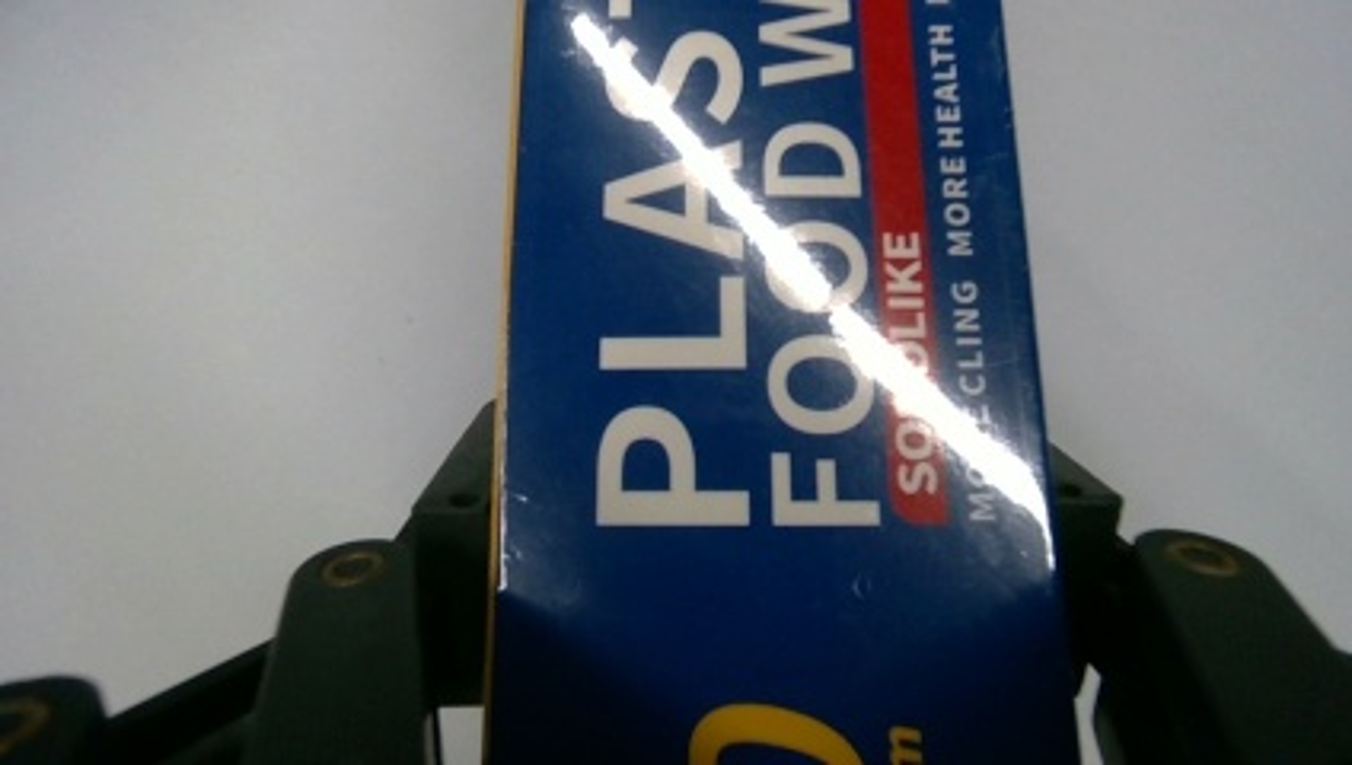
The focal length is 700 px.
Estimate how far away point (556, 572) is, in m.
0.069
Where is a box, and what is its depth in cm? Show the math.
Location: (766, 320)
Opposite edges: (499, 382), (1041, 382)
Apparent size = 1041 - 499 = 542 px
Real size ~ 5.6 cm
Depth = focal length * real size / apparent size = 700 * 5.6 / 542 = 7.2 cm
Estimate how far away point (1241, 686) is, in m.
0.052
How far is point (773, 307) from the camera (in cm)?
7.3
